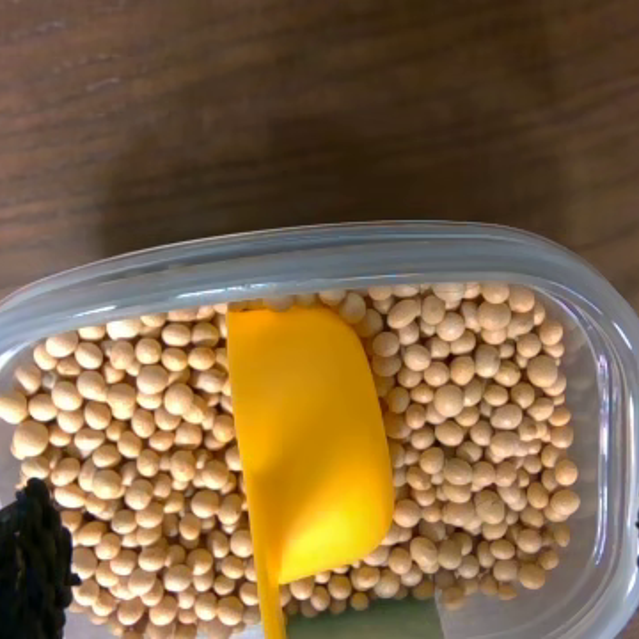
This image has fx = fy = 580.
Side offset from my fingertips to the scoop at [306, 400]?
Answer: 0.6 centimetres left
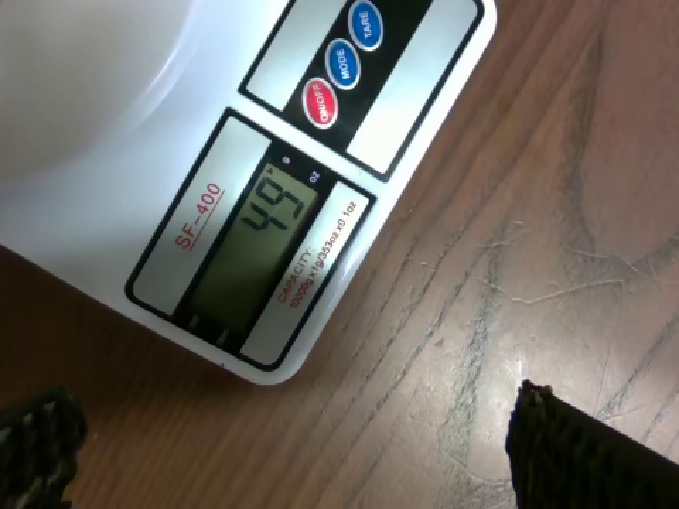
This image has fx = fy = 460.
Side offset from my fingertips to the display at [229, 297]?
Answer: 2.2 centimetres left
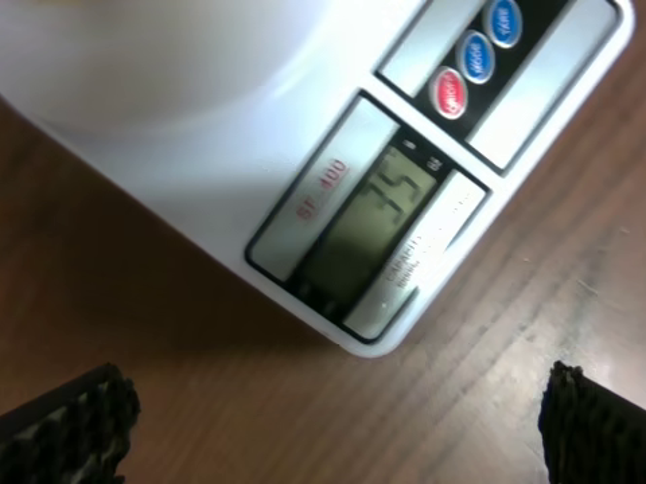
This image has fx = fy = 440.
Side offset from my fingertips to the scale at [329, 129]?
Answer: 0.3 centimetres left
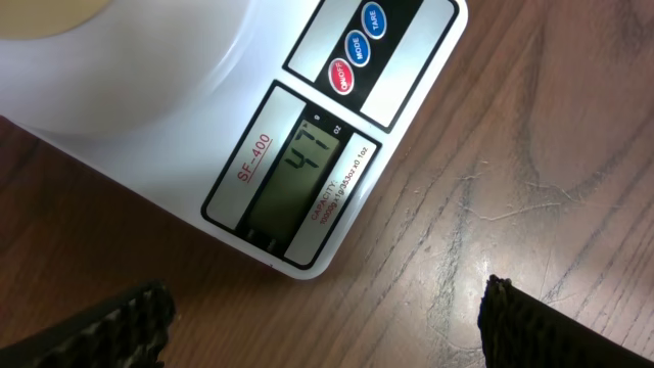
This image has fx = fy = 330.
Side offset from my fingertips to the display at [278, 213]?
Answer: 2.2 centimetres left
